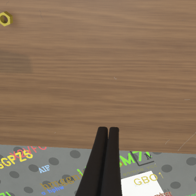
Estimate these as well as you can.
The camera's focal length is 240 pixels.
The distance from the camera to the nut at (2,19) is 20.1 centimetres.
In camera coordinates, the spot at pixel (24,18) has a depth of 20.1 centimetres.
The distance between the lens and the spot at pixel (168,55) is 19.5 centimetres.
